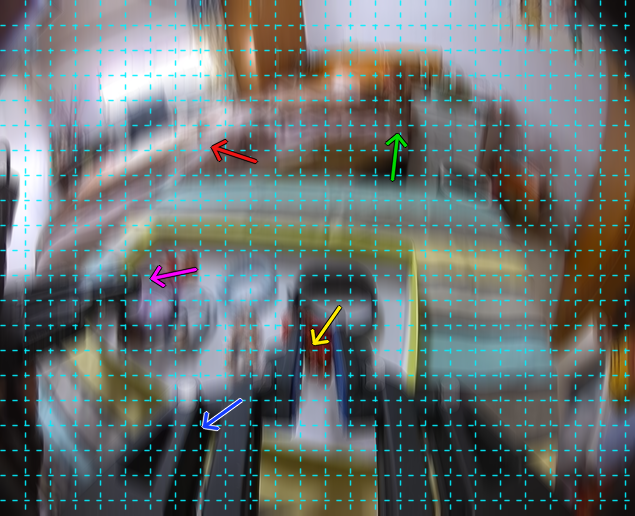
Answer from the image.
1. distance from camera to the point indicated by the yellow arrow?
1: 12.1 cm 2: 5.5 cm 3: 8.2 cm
1
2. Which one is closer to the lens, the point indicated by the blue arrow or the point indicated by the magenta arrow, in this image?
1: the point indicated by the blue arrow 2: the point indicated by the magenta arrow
1
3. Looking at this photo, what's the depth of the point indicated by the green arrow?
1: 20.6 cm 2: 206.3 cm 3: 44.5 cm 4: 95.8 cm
4
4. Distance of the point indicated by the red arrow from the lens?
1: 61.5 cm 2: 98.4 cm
1
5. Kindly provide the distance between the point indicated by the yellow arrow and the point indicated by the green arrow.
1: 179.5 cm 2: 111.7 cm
2
